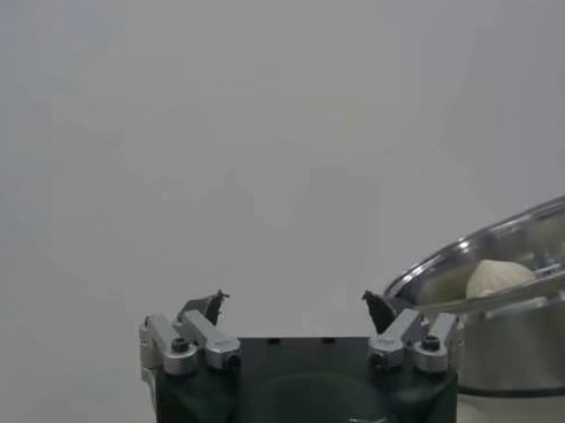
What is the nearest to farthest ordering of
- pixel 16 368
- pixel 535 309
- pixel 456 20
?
pixel 535 309 < pixel 16 368 < pixel 456 20

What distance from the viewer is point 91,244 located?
0.638m

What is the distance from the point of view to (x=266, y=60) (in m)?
0.711

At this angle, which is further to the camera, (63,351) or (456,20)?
(456,20)

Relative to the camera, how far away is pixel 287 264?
671 millimetres

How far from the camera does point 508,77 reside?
77.4 centimetres

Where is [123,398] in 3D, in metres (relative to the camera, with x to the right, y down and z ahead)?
(-0.265, 0.311, 0.619)

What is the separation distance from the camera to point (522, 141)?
0.756 m

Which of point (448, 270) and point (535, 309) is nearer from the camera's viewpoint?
point (535, 309)

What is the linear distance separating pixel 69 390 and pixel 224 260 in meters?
0.331

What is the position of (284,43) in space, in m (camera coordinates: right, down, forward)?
(0.004, -0.320, 0.720)

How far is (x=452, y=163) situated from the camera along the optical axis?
731 millimetres

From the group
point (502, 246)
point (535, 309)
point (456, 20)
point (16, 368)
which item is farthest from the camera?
point (456, 20)

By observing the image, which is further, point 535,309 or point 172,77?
point 172,77

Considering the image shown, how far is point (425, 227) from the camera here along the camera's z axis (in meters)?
0.707

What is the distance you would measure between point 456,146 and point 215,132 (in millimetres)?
460

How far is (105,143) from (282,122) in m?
0.317

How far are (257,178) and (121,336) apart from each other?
1.168 feet

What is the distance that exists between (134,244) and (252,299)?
226 mm

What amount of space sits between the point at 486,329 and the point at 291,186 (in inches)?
18.09

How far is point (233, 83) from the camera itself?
698 mm

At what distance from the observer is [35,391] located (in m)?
0.605

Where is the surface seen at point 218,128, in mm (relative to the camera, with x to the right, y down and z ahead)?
(-117, -151, 685)
